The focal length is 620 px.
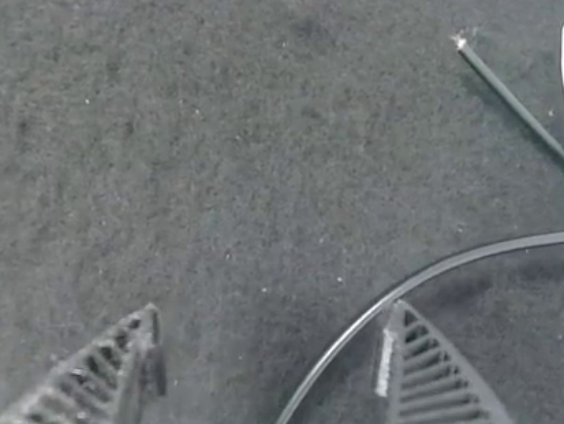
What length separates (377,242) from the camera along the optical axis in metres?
0.173

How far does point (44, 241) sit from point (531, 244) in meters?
0.131

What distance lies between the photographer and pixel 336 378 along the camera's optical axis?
160 mm

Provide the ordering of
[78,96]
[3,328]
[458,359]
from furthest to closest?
[78,96]
[3,328]
[458,359]

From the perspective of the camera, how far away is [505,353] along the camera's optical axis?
0.167 meters

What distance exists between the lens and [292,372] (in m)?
0.159

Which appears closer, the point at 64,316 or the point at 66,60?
the point at 64,316

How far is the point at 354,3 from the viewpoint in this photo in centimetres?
19.7

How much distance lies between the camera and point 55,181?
16.7 cm

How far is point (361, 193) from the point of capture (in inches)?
6.96

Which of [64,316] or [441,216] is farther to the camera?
[441,216]

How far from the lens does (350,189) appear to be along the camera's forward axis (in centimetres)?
17.7

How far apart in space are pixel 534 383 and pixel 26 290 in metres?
0.134

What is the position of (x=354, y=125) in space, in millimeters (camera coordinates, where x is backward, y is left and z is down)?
(-183, -21, -25)

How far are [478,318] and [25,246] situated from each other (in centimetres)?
12.2

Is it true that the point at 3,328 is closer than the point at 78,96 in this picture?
Yes

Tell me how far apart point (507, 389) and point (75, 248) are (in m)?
0.119

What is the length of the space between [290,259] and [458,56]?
82 millimetres

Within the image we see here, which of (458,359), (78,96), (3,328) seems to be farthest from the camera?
(78,96)

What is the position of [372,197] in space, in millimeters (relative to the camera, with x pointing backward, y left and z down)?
(-177, -25, -4)

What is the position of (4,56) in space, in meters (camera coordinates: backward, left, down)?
(-0.176, 0.080, -0.045)

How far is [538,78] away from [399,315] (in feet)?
0.345

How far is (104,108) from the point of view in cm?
17.5
